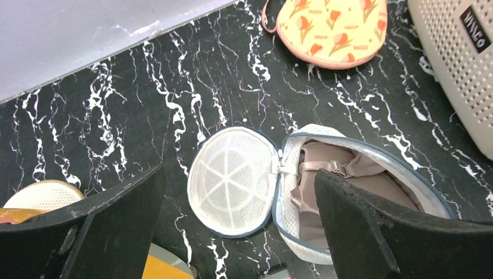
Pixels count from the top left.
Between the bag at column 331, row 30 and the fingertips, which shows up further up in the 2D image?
the bag at column 331, row 30

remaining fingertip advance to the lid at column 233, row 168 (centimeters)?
12.0 cm

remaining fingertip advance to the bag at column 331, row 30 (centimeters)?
32.5 cm

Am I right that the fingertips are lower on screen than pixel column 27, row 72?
yes

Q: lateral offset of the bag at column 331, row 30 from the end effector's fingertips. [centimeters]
14.7 cm to the right

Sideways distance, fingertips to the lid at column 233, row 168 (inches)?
0.4 in to the left

